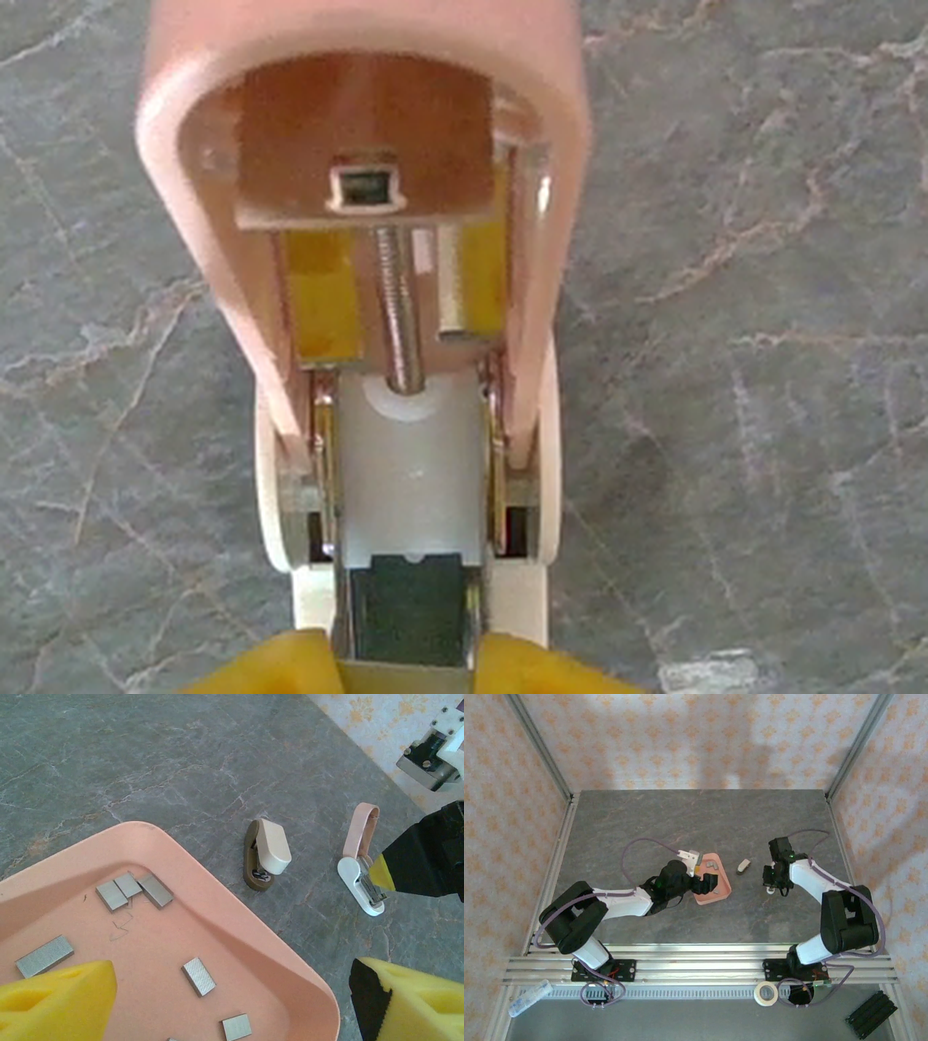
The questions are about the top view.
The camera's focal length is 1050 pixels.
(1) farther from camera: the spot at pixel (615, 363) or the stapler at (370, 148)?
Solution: The spot at pixel (615, 363).
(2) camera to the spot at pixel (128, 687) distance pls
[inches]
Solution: Around 4.9in.
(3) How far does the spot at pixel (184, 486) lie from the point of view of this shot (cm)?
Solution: Around 11.9cm.
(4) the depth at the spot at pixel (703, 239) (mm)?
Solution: Around 115mm.
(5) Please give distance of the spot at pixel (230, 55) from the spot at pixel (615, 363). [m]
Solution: Around 0.080m.
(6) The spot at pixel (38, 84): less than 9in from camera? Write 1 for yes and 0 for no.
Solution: 1
